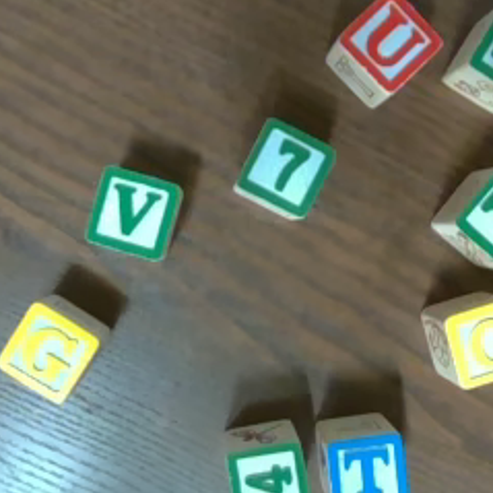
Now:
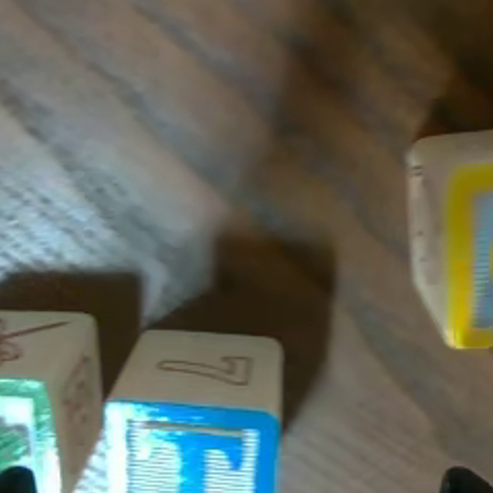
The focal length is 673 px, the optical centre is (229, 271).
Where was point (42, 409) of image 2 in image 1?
[297, 455]
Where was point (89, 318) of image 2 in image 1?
[289, 421]
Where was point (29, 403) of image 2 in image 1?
[291, 453]
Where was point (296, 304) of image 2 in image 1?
[385, 394]
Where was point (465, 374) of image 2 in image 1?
[469, 411]
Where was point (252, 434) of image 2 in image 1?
[391, 446]
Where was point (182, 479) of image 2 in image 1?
[364, 476]
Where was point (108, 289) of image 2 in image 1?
[297, 404]
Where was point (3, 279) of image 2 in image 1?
[244, 410]
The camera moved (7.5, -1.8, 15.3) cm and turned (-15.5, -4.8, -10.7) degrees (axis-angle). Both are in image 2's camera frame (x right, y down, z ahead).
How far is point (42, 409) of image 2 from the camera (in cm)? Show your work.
Same point in image 1: (297, 455)
Lens distortion: small
With the camera's turn undone = (297, 455) rotated by (15.5, 4.8, 10.7) degrees = (333, 285)
Disparity in x = 333 − 42 = 291 px
Pixels from centre = 333 − 229 = 104 px
Depth = (focal length × move right − pixels from centre × move ahead) ÷ disparity = (673 × 7.5 − 104 × 15.3) ÷ 291 = (5047.5 − 1591.2) ÷ 291 = 3456.3 ÷ 291 = 11.9 cm
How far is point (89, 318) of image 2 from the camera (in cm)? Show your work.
Same point in image 1: (289, 421)
Lens distortion: small
With the camera's turn undone = (289, 421) rotated by (15.5, 4.8, 10.7) degrees = (332, 252)
Disparity in x = 332 − 89 = 243 px
Pixels from centre = 332 − 229 = 103 px
Depth = (focal length × move right − pixels from centre × move ahead) ÷ disparity = (673 × 7.5 − 103 × 15.3) ÷ 243 = (5047.5 − 1575.9) ÷ 243 = 3471.6 ÷ 243 = 14.3 cm
